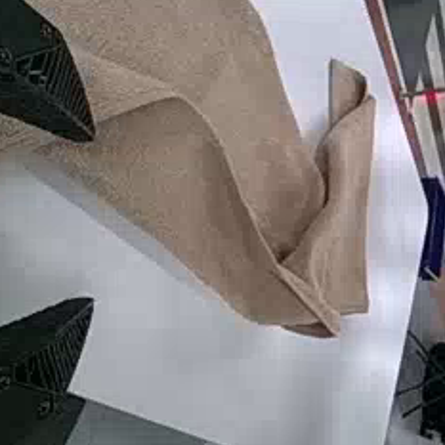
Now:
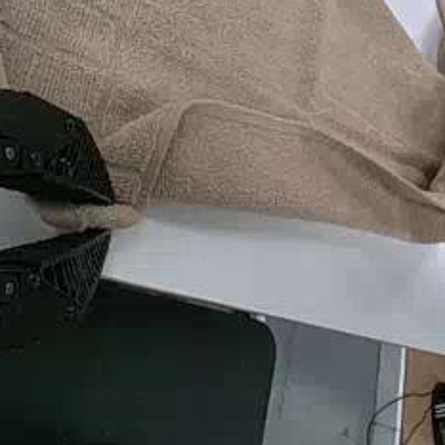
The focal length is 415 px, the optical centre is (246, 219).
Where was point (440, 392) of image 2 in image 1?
out of view
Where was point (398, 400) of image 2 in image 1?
out of view
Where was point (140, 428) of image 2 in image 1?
out of view
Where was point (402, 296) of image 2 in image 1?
[198, 372]
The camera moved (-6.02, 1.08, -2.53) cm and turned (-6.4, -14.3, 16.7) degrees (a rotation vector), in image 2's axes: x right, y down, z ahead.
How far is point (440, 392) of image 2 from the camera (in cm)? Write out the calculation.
In image 1: out of view, so can't triangulate
Depth ≈ 161.1 cm
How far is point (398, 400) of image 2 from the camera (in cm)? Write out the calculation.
In image 1: out of view, so can't triangulate
Depth ≈ 150.2 cm
